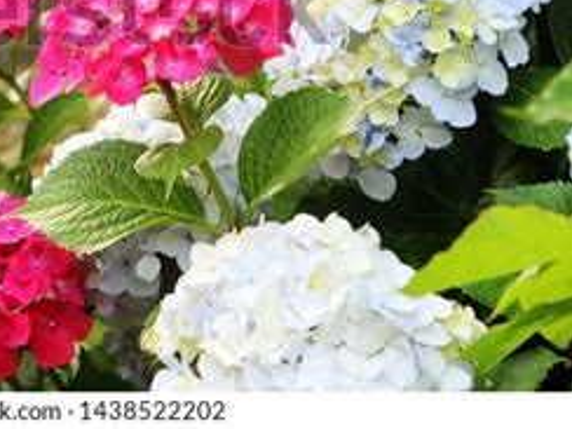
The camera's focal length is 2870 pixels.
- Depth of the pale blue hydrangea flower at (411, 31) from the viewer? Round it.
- 170 cm.
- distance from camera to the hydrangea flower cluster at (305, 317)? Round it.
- I'd estimate 159 cm.
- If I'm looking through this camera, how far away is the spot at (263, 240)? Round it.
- The camera is 162 cm from the spot at (263, 240).
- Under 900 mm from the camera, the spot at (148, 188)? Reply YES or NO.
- NO
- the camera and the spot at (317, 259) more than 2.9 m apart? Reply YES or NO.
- NO
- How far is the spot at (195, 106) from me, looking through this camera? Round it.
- Close to 173 cm.
